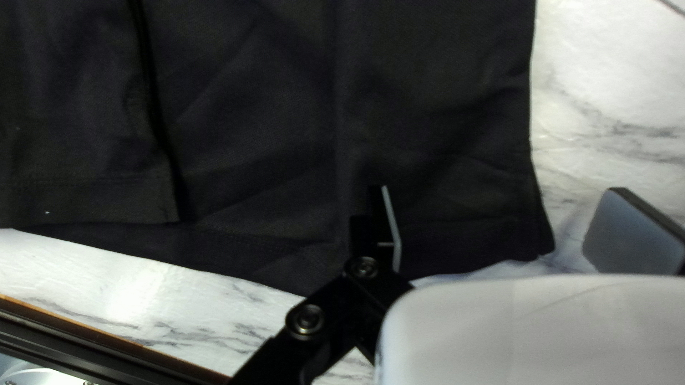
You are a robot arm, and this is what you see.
(1) Could you estimate how far the t-shirt at x=428, y=128 is from the camera (centimeters)? No need to be exact.
Solution: 16 centimetres
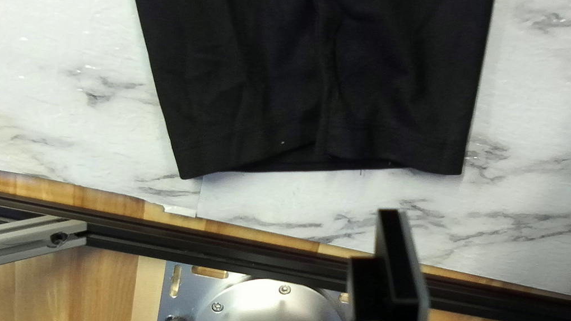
(2) Could you estimate how far point x=397, y=240 is from the camera (centimeters)? No need to be exact.
Solution: 13 centimetres
